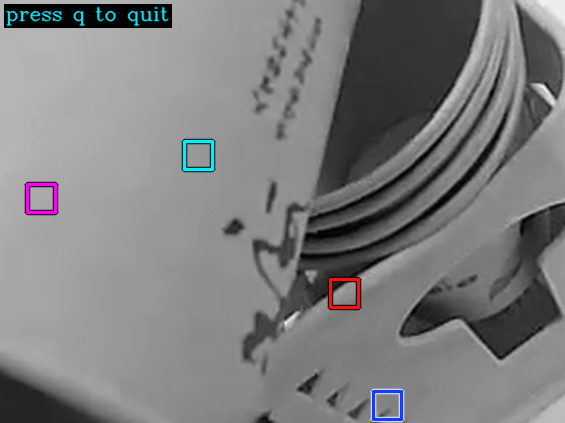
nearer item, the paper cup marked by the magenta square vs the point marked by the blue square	The paper cup marked by the magenta square
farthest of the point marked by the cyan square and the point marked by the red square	The point marked by the red square
